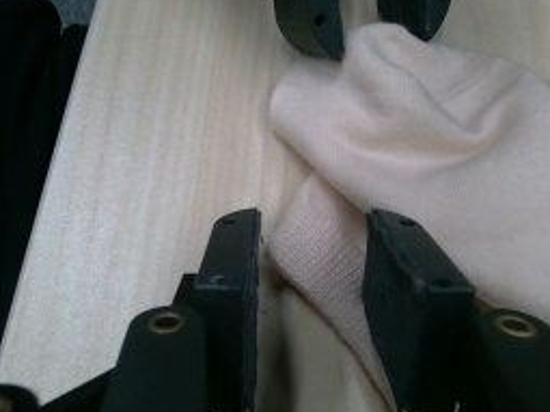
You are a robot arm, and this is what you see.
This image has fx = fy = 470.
Measured from the camera, the farther of the spot at (216, 296) and the spot at (292, 102) is the spot at (292, 102).
The camera sees the spot at (216, 158) at a depth of 12.7 cm.
The spot at (216, 296) and the spot at (531, 184) sit about 6.7 cm from each other.
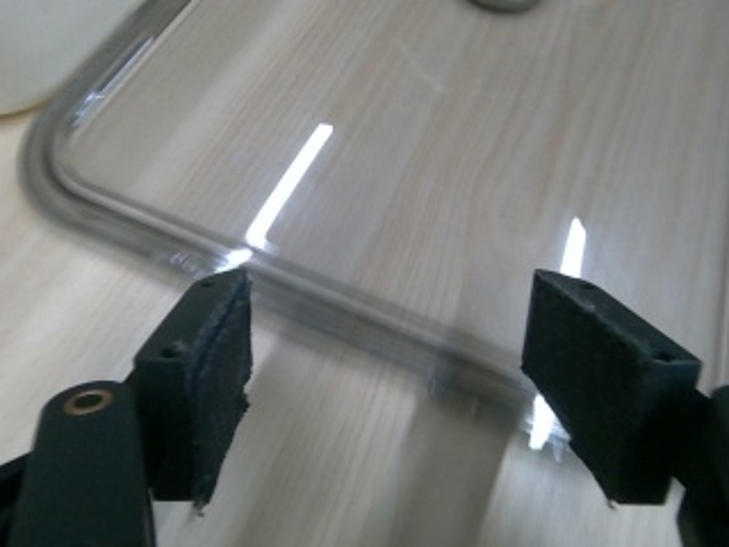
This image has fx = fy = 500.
Measured from the camera, the farther of the spot at (7, 85) and the spot at (340, 509) is the spot at (7, 85).
The camera sees the spot at (452, 112) at a depth of 15.2 cm.
The spot at (7, 85) and the spot at (538, 384) sit about 16.2 cm from each other.
